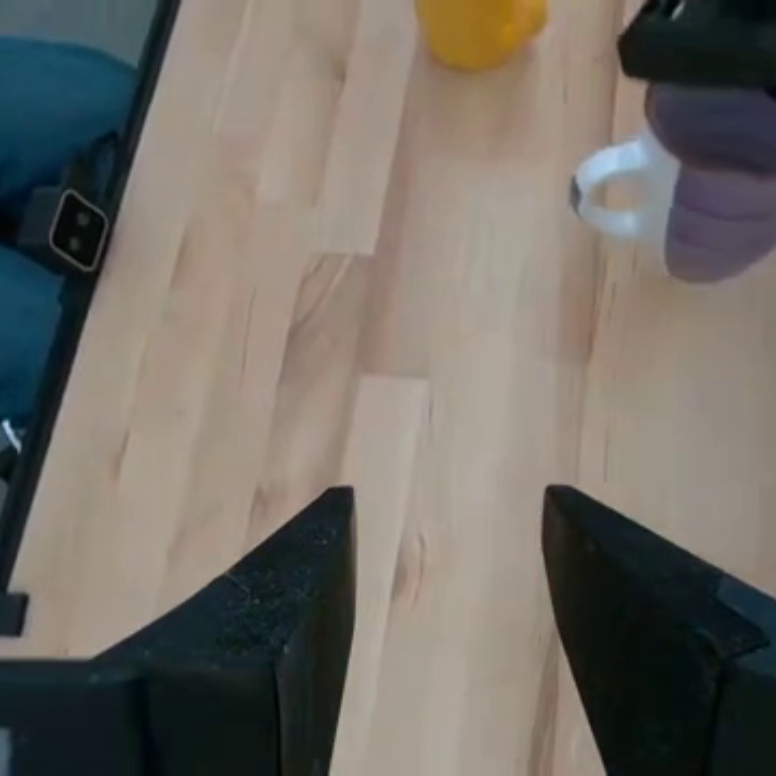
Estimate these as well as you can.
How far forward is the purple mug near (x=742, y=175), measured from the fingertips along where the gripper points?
7.9 inches
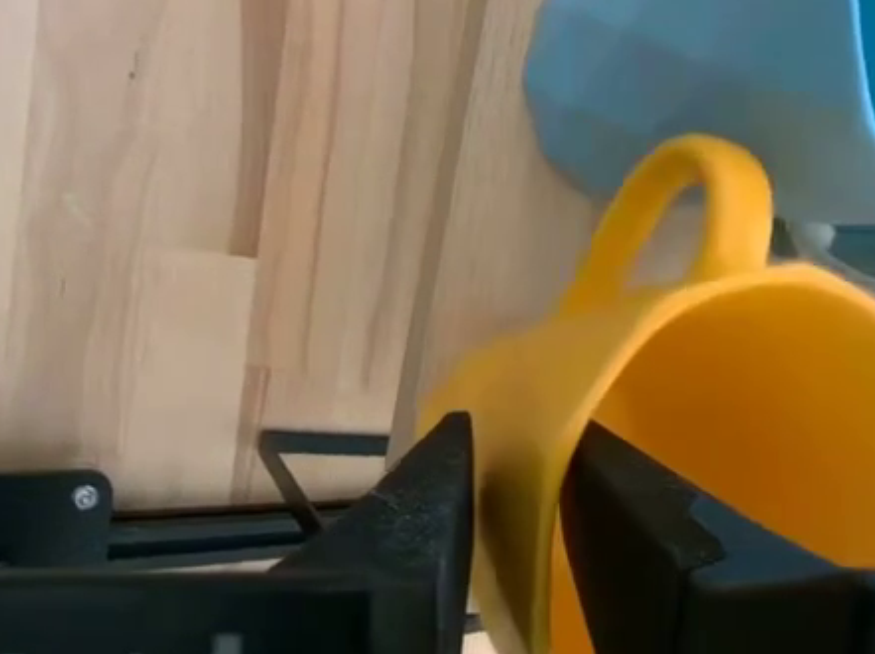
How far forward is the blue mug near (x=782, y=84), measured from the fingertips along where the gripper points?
1.7 inches
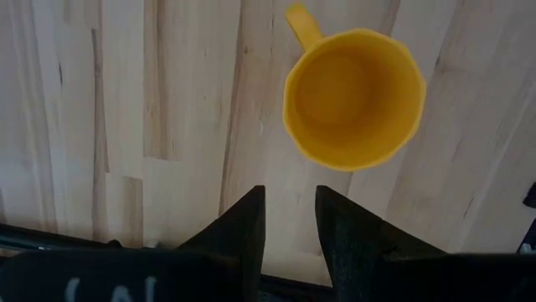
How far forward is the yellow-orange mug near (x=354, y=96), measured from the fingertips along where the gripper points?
6.4 inches
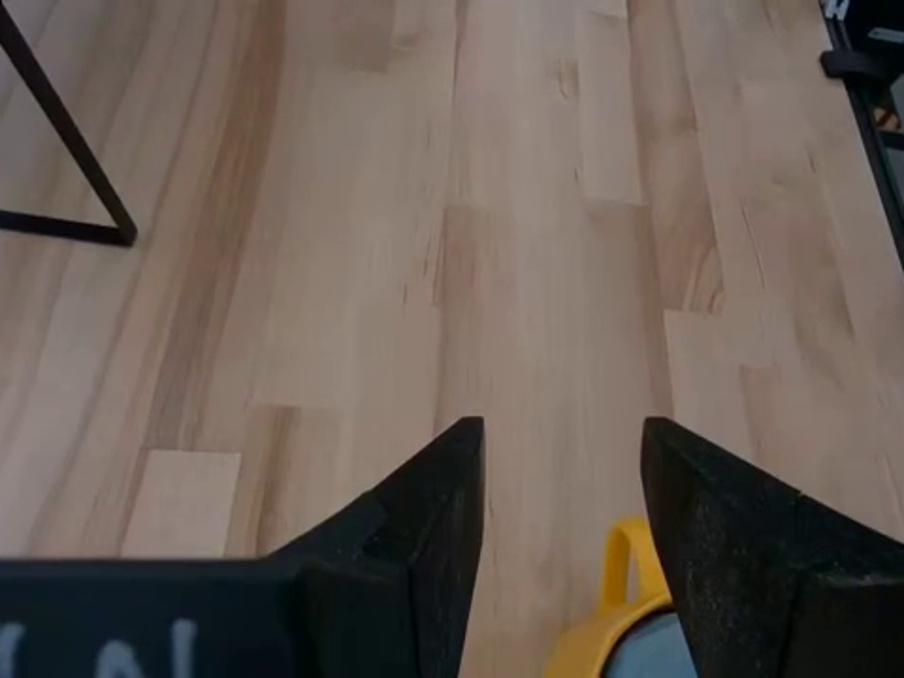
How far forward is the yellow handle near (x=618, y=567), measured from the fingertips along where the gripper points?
4.6 inches
